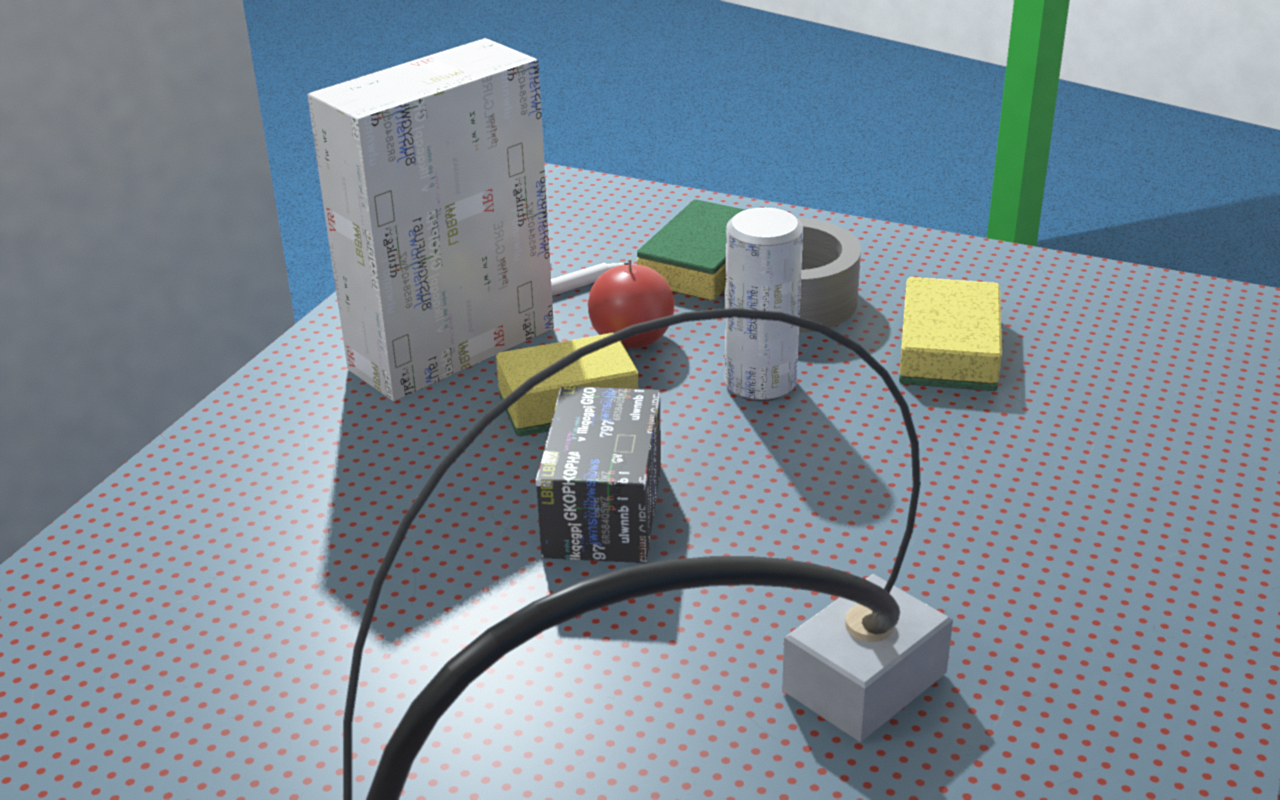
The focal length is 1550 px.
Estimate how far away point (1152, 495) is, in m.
1.023
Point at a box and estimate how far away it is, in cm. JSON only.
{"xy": [435, 213], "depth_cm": 109.2}
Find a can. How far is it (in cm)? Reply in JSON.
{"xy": [767, 287], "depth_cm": 107.1}
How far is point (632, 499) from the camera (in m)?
0.947
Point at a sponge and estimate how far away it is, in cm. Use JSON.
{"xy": [692, 249], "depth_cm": 126.3}
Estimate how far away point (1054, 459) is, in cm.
105.9
